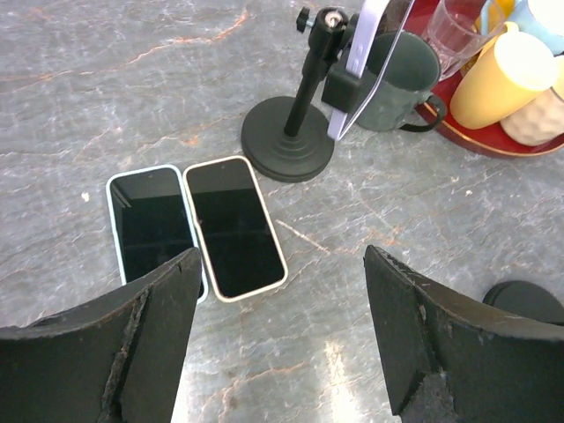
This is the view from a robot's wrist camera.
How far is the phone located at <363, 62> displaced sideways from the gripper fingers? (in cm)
Approximately 5.0 cm right.
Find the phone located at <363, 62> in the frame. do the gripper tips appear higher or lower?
The gripper tips are lower in the frame.
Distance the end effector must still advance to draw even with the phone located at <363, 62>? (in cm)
12.9 cm from the fingertips.
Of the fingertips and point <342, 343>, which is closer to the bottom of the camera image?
Point <342, 343> is nearer the bottom of the camera image than the fingertips.
